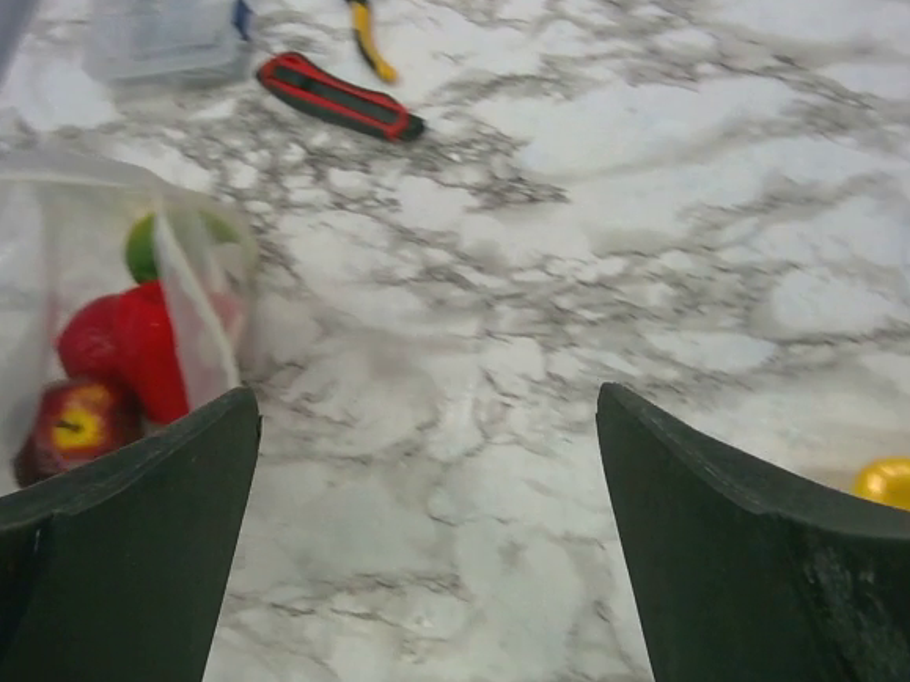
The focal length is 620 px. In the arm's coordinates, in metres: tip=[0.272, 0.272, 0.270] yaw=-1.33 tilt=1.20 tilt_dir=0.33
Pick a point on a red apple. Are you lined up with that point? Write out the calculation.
Red apple: pixel (88, 415)
Where the gripper would land if it went straight down: (531, 477)
Gap right in the image: about -0.242 m
Gap up in the image: about 0.033 m
Image right, in the arm's axes = (cos(yaw), sin(yaw)) = (cos(-1.33), sin(-1.33)) = (0.238, -0.971)
Image up, in the arm's axes = (-sin(yaw), cos(yaw)) = (0.971, 0.238)
Move = gap right * image right + gap up * image up = -0.242 * (0.238, -0.971) + 0.033 * (0.971, 0.238) = (-0.026, 0.243) m
New position = tip + move = (0.272, 0.272) + (-0.026, 0.243) = (0.246, 0.515) m
Distance to move = sqrt((-0.026)^2 + 0.243^2) = 0.244 m
Lined up (within 0.02 m)? 0.244 >= 0.02, so no
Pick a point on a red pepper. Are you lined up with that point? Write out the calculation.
Red pepper: pixel (143, 332)
Where the gripper would land if it went straight down: (531, 477)
Gap right in the image: about -0.212 m
Gap up in the image: about 0.080 m
Image right, in the arm's axes = (cos(yaw), sin(yaw)) = (cos(-1.33), sin(-1.33)) = (0.238, -0.971)
Image up, in the arm's axes = (-sin(yaw), cos(yaw)) = (0.971, 0.238)
Move = gap right * image right + gap up * image up = -0.212 * (0.238, -0.971) + 0.080 * (0.971, 0.238) = (0.027, 0.225) m
New position = tip + move = (0.272, 0.272) + (0.027, 0.225) = (0.299, 0.497) m
Distance to move = sqrt(0.027^2 + 0.225^2) = 0.227 m
Lined up (within 0.02 m)? 0.227 >= 0.02, so no
